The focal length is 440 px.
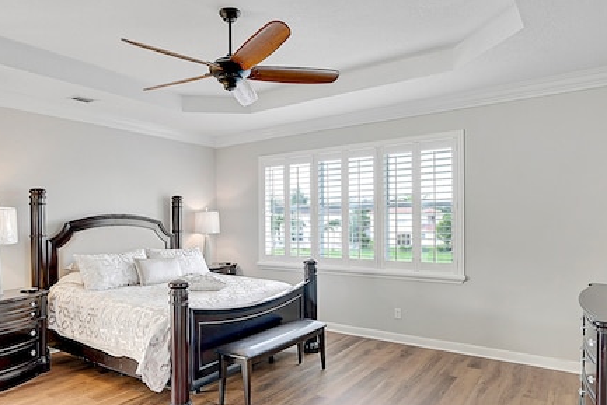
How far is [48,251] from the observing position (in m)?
4.30

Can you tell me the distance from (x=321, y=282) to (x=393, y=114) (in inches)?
87.1

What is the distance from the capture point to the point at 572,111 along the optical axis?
4.24 metres

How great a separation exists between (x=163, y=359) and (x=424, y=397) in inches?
81.4

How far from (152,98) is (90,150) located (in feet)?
3.20

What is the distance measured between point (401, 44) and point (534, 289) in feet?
8.49

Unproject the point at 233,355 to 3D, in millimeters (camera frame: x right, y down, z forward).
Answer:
(-531, 1148, 3200)

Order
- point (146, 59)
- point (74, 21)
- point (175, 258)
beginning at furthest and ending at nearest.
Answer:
1. point (175, 258)
2. point (146, 59)
3. point (74, 21)

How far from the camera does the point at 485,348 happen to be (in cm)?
455

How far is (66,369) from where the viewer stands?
3974mm

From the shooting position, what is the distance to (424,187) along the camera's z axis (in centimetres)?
493

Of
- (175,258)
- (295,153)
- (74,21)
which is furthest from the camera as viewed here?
(295,153)

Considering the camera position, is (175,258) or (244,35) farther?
(175,258)

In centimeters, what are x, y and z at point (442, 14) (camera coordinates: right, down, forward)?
(97, -133, 333)

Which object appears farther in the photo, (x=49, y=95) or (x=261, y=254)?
(x=261, y=254)

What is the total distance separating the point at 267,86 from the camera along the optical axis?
481cm

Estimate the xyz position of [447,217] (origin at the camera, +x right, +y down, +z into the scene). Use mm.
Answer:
(1500, 174, 4799)

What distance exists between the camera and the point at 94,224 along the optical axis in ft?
15.7

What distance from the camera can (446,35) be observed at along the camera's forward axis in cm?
372

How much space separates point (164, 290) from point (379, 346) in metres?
2.41

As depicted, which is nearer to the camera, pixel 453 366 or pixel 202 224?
pixel 453 366

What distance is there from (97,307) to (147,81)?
2358mm

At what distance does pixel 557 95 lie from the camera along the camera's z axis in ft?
14.1
